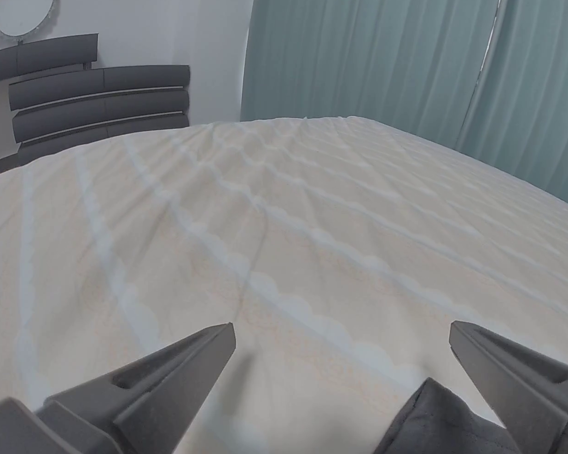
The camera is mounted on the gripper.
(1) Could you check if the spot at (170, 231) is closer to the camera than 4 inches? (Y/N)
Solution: N
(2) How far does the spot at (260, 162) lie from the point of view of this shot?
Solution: about 13.9 inches
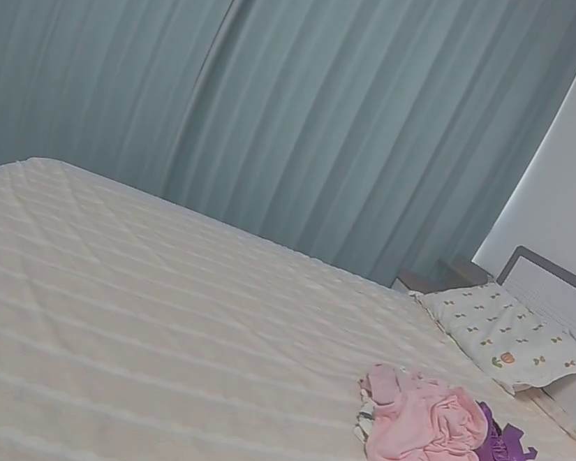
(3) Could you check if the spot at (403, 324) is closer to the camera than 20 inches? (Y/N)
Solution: N
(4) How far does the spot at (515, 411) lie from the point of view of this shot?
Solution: about 32.7 inches
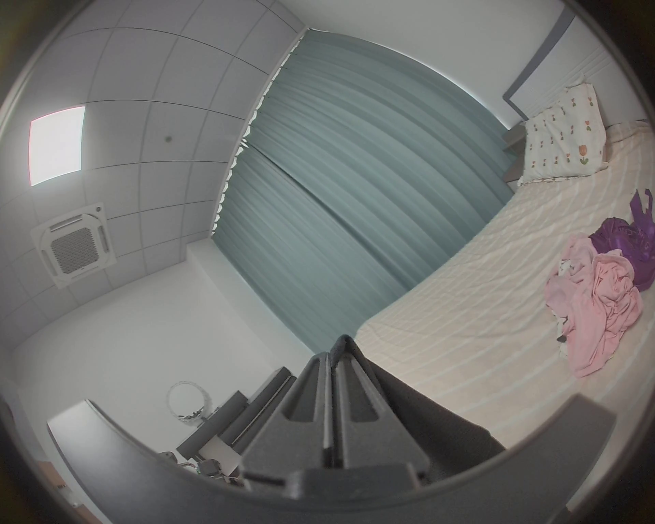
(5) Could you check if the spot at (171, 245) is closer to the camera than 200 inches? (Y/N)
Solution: Y
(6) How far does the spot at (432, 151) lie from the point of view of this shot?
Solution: about 43.8 inches
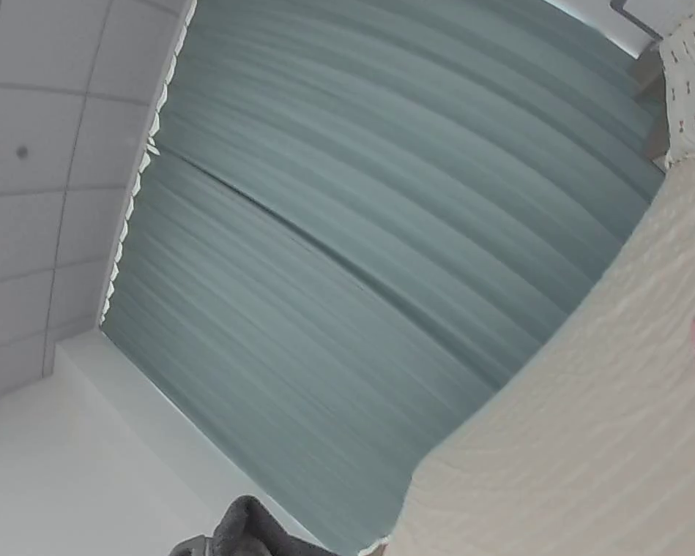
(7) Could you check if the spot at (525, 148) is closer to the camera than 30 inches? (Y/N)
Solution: N
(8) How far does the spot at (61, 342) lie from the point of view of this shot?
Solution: about 99.3 inches
